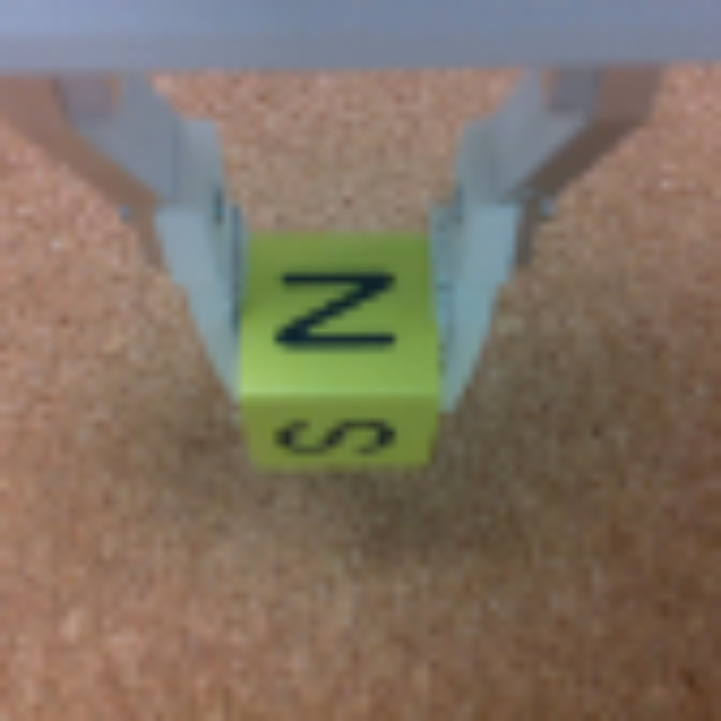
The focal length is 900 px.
* **viewer distance to the spot at column 12, row 484 (millimeters):** 251
* **farther of the spot at column 313, row 175 and the spot at column 536, row 390:** spot at column 313, row 175
* **spatial distance the spot at column 407, row 579 to the spot at column 313, row 175 (millimeters):** 149
* **the spot at column 527, row 622 camera range (millimeters):** 233
* **camera range to the spot at column 587, row 605 (millimeters):** 236
